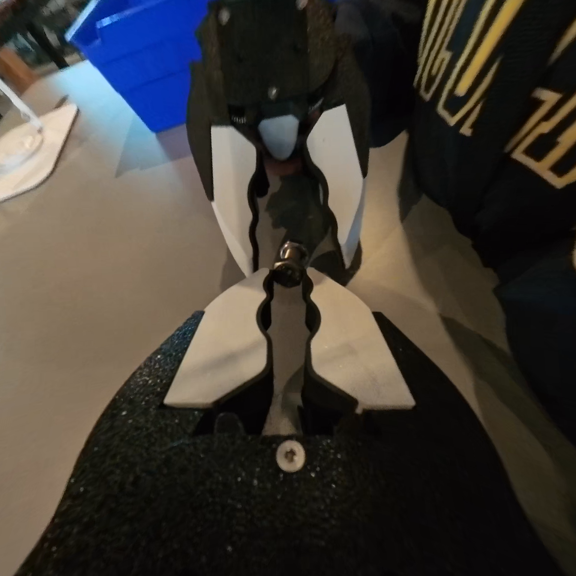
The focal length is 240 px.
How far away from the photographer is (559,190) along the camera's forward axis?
8.7 centimetres

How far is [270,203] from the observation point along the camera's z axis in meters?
0.219

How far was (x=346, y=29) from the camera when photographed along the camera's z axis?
6.69 inches

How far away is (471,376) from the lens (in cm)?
12.8

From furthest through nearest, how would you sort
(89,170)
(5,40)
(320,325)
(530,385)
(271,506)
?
(5,40)
(89,170)
(530,385)
(320,325)
(271,506)

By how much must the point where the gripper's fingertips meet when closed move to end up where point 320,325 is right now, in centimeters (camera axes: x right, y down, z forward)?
(1.2, 2.3, -5.6)

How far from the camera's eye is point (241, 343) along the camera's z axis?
8.0 centimetres

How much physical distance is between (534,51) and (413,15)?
0.490 feet

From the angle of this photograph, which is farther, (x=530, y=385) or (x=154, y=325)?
(x=154, y=325)

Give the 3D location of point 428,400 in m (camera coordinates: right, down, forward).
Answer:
(0.037, 0.030, 0.064)

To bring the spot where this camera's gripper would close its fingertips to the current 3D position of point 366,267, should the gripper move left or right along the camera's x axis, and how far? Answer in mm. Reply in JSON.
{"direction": "right", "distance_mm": 55}

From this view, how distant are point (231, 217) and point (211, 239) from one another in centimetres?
7.8

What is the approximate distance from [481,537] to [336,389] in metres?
0.035

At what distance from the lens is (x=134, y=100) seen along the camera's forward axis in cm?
28.7

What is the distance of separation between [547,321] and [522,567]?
0.089m

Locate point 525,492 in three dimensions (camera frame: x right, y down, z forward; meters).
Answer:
(0.103, 0.088, 0.104)

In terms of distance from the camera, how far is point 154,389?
6.6 centimetres

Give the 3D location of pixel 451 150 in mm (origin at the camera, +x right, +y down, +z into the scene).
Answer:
(85, -72, 126)

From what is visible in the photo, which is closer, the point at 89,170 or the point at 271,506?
the point at 271,506

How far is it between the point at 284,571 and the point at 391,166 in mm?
240

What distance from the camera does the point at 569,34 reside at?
7.2 centimetres

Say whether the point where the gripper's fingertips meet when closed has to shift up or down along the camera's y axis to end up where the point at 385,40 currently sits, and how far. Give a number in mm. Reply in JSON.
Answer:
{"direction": "up", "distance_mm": 172}

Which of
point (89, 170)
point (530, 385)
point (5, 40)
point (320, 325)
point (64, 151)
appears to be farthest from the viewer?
point (5, 40)

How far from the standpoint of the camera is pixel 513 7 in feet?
0.262

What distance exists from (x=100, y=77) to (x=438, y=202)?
26.98 inches

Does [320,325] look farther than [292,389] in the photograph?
No

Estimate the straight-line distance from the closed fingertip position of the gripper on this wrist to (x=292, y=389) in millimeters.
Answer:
70
